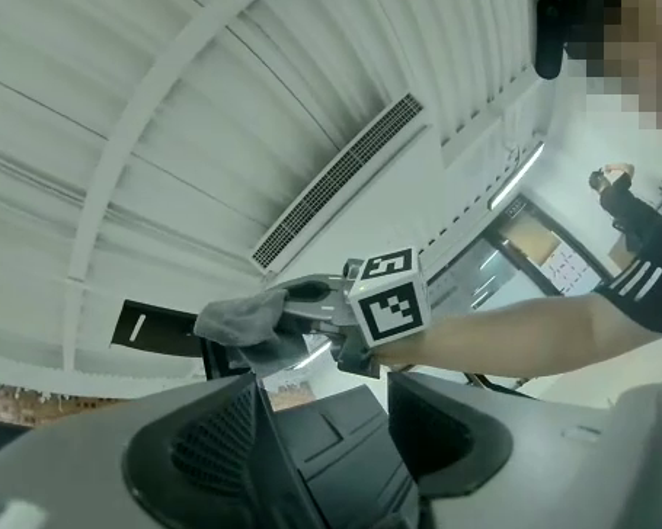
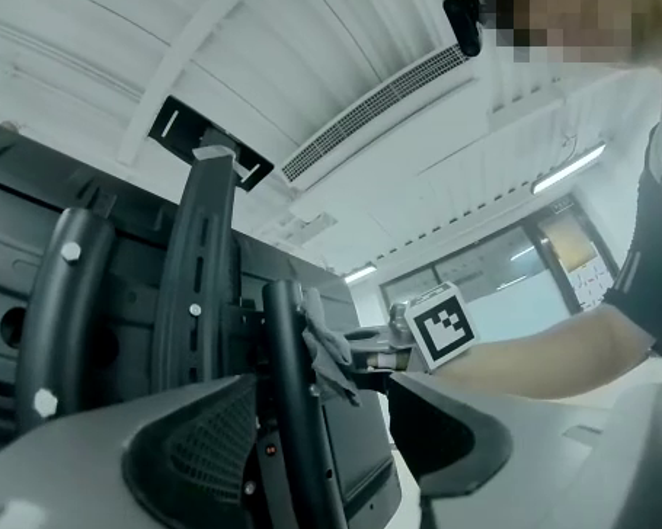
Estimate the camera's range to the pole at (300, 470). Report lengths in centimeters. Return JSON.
{"result_cm": 16.8}

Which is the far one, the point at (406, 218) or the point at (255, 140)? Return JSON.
{"result": "point at (406, 218)"}

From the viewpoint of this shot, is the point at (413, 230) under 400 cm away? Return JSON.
{"result": true}

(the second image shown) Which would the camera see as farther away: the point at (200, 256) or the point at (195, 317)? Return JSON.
{"result": "point at (200, 256)"}

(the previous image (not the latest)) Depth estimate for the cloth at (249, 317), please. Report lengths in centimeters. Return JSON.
{"result_cm": 21.9}

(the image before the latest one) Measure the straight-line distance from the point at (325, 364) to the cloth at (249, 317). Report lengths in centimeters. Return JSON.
{"result_cm": 401.6}

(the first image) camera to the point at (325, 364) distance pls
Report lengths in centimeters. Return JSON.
{"result_cm": 381.9}

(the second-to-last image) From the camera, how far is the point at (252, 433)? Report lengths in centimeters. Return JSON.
{"result_cm": 7.8}

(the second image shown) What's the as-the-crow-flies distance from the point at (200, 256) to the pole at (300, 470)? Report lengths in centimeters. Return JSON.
{"result_cm": 25.2}

